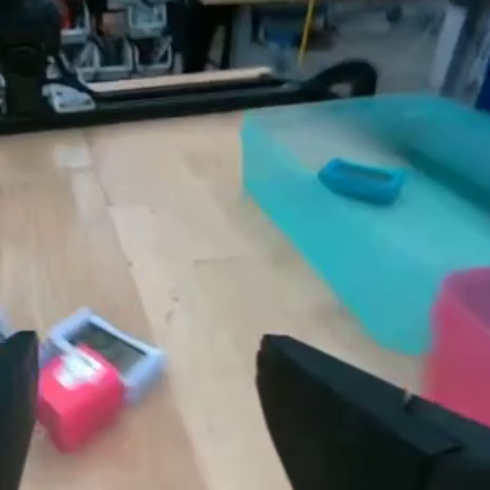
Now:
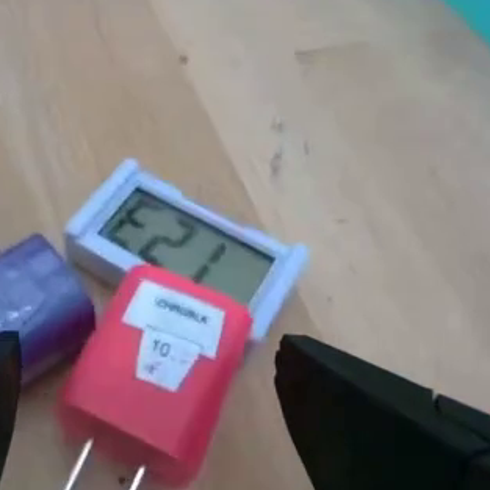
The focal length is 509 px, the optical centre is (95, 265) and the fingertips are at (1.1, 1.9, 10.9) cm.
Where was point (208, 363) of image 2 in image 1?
[91, 383]
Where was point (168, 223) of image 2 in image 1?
[101, 337]
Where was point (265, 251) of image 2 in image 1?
[143, 350]
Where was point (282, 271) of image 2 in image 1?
[148, 359]
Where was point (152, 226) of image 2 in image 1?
[91, 337]
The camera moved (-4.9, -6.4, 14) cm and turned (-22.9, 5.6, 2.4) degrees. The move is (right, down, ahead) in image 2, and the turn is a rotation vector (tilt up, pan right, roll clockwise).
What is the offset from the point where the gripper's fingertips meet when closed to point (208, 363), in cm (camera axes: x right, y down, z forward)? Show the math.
Match in image 1: (91, 383)
Lens distortion: small
Without the rotation = (91, 383) rotated by (22.9, -5.6, -2.4) degrees = (41, 178)
Disparity in y = 178 − 363 = -185 px
Pixels from centre = 178 − 265 = -87 px
Depth = (focal length × move down − pixels from centre × move ahead) ÷ disparity = (509 × (-6.4) − (-87) × 14) ÷ (-185) = (-3257.6 − (-1218)) ÷ (-185) = -2039.6 ÷ (-185) = 11.0 cm
Right of the camera = (x − centre x) × depth ÷ focal length = (208 − 95) × 11.0 ÷ 509 = 2.4 cm
Down from the camera = (y − centre y) × depth ÷ focal length = (363 − 265) × 11.0 ÷ 509 = 2.1 cm
From the fingertips = (right, down, depth) − fingertips = (2.4, 2.1, 11.0) − (1.1, 1.9, 10.9) = (1.3, 0.2, 0.1) cm
Would the fingertips close on that exact spot? yes
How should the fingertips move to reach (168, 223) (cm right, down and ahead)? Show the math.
Match in image 1: (101, 337)
Lens distortion: small
Without the rotation = (101, 337) rotated by (22.9, -5.6, -2.4) degrees = (49, 131)
Disparity in x = 49 − 168 = -119 px
Pixels from centre = 49 − 95 = -46 px
Depth = (focal length × move right − pixels from centre × move ahead) ÷ disparity = (509 × (-4.9) − (-46) × 14) ÷ (-119) = (-2494.1 − (-644)) ÷ (-119) = -1850.1 ÷ (-119) = 15.5 cm
Right of the camera = (x − centre x) × depth ÷ focal length = (168 − 95) × 15.5 ÷ 509 = 2.2 cm
Down from the camera = (y − centre y) × depth ÷ focal length = (223 − 265) × 15.5 ÷ 509 = -1.3 cm
From the fingertips = (right, down, depth) − fingertips = (2.2, -1.3, 15.5) − (1.1, 1.9, 10.9) = (1.1, -3.2, 4.6) cm
Would the fingertips close on that exact spot? no
